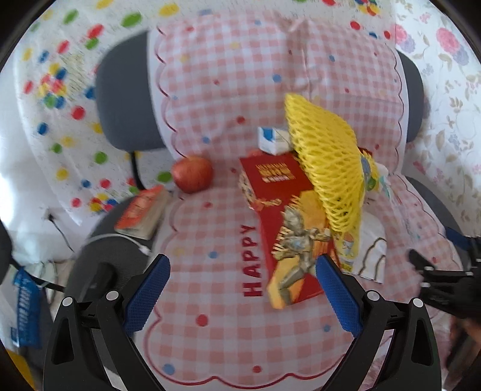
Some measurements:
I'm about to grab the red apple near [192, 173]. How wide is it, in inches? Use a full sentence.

The physical width of the red apple near [192, 173] comes out to 3.1 inches.

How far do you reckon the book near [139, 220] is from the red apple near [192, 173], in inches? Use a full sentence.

In the real scene, the book near [139, 220] and the red apple near [192, 173] are separated by 5.0 inches, point to point.

